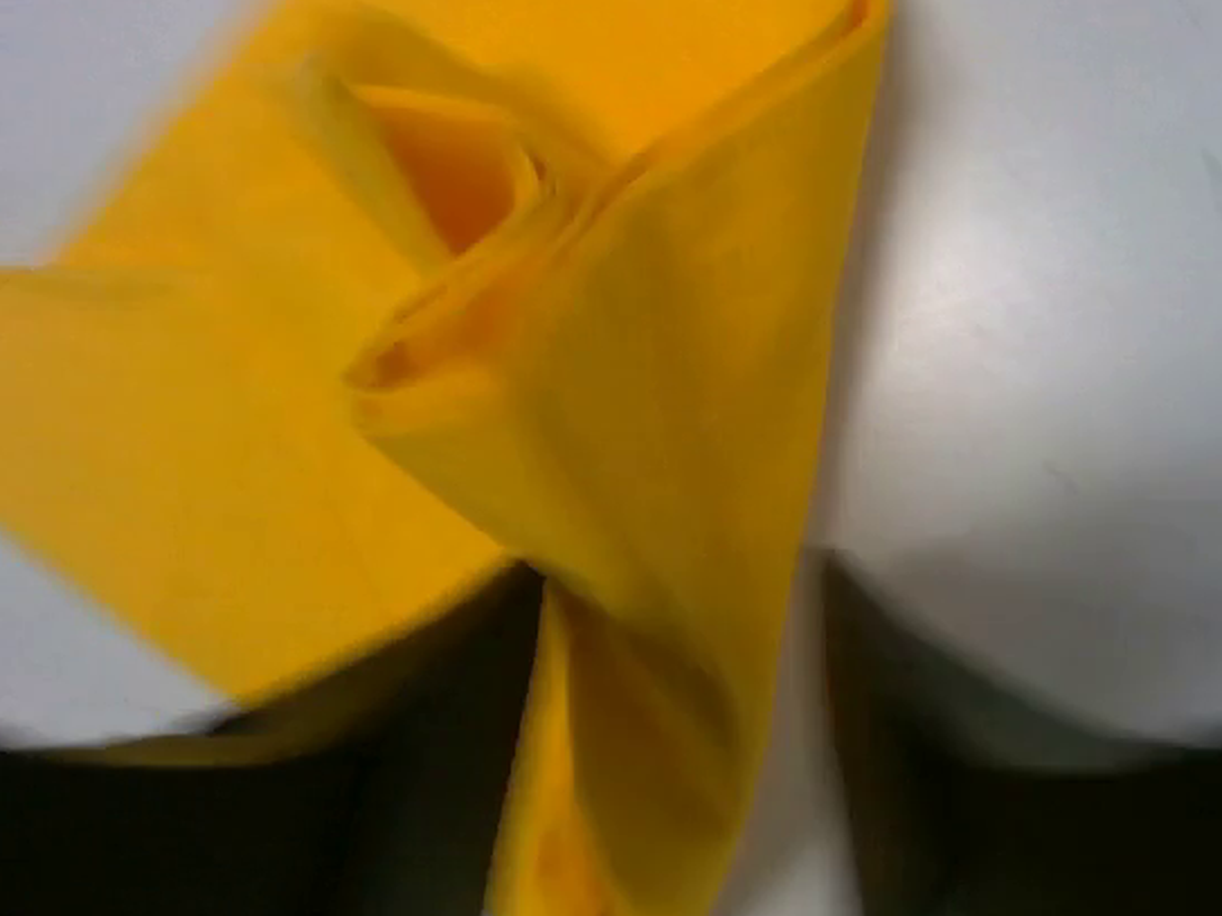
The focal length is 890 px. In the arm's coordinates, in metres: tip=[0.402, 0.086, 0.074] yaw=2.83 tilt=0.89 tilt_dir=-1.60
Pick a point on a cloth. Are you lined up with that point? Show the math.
Cloth: at (471, 262)
Spot straight below the gripper: (734, 548)
Gap right in the image: about -0.065 m
Gap up in the image: about 0.061 m
Image right, in the arm's axes = (cos(yaw), sin(yaw)) = (cos(2.83), sin(2.83)) = (-0.952, 0.307)
Image up, in the arm's axes = (-sin(yaw), cos(yaw)) = (-0.307, -0.952)
Move = gap right * image right + gap up * image up = -0.065 * (-0.952, 0.307) + 0.061 * (-0.307, -0.952) = (0.043, -0.078) m
New position = tip + move = (0.402, 0.086) + (0.043, -0.078) = (0.445, 0.008) m
Distance to move = sqrt(0.043^2 + (-0.078)^2) = 0.089 m
Lined up (within 0.02 m)? 0.089 >= 0.02, so no
